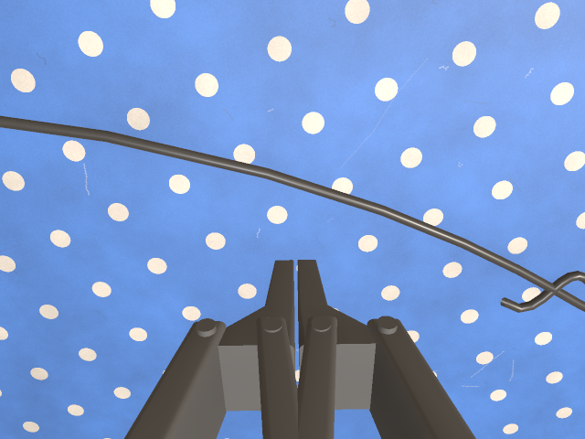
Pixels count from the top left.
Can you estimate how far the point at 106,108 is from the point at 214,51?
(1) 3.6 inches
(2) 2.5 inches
2
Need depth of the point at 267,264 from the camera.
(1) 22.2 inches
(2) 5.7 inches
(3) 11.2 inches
3
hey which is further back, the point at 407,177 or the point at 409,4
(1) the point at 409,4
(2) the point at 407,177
2
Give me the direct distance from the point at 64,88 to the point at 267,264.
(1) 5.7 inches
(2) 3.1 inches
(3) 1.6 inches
1
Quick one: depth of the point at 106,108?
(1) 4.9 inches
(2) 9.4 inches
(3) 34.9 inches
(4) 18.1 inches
2
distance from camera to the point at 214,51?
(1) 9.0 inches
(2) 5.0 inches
1
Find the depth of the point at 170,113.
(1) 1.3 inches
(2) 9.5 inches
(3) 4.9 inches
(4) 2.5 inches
2
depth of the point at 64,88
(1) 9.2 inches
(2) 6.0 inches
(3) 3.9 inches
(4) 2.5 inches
1
